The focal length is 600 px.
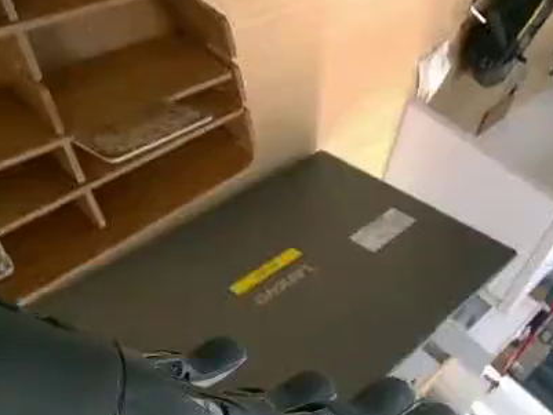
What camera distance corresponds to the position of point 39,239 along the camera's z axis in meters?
0.302

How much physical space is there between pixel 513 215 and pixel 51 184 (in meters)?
0.607

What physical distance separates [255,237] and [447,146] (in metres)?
0.348

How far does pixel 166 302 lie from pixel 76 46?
0.750 feet

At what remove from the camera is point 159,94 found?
0.314 m

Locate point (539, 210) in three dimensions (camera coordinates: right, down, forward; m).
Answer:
(0.320, 0.003, 0.705)

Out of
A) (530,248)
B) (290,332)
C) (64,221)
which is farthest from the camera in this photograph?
(530,248)

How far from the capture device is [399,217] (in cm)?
57.1

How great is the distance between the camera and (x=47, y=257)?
0.296 metres

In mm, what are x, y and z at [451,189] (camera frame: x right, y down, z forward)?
(240, -24, 804)

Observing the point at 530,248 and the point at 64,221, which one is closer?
the point at 64,221

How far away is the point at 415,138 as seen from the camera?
2.655ft

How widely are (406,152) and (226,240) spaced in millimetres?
383

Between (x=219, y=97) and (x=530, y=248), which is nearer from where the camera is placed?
(x=219, y=97)

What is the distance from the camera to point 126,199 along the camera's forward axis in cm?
32.4

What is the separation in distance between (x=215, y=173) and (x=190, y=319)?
0.553 ft

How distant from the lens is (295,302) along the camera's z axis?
480mm

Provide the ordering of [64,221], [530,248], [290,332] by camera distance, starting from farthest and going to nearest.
[530,248] > [290,332] > [64,221]

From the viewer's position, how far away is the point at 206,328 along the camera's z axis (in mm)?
463

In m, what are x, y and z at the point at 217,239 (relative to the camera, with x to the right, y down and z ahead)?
(-0.053, 0.029, 0.547)

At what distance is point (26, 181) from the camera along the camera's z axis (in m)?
0.292

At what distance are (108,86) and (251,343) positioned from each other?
222 millimetres
